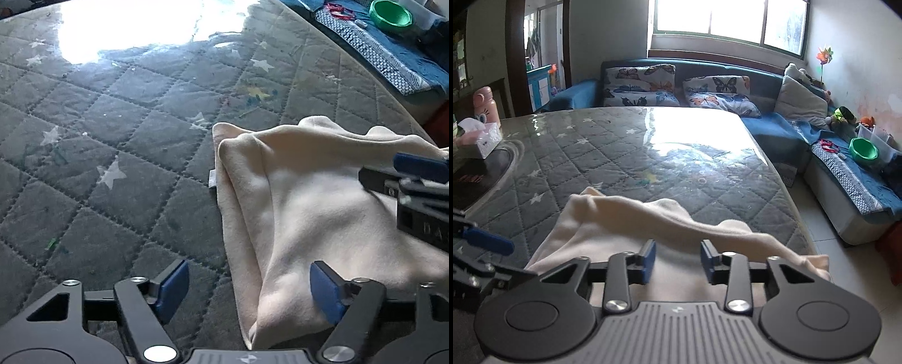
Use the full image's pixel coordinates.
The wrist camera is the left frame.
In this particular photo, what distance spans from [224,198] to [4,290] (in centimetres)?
16.1

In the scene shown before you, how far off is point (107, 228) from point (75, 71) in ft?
0.628

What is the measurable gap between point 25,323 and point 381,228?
206mm

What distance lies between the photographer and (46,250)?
171 millimetres

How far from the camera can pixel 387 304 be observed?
8.1 cm

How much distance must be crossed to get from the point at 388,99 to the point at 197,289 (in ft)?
1.108

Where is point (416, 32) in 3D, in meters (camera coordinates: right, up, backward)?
(1.078, 0.880, -1.351)

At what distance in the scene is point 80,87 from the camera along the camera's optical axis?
26.6cm

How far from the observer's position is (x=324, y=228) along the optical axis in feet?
0.603

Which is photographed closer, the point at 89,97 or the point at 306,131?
the point at 306,131

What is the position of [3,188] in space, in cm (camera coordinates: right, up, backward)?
(-17.0, -0.4, -19.0)

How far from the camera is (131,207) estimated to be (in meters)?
0.201

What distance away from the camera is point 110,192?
205 millimetres

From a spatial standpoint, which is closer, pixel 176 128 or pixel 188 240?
pixel 188 240

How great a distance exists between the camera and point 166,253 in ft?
0.607

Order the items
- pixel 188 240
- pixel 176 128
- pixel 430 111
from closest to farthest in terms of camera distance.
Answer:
1. pixel 188 240
2. pixel 176 128
3. pixel 430 111

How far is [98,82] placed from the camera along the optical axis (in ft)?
0.900
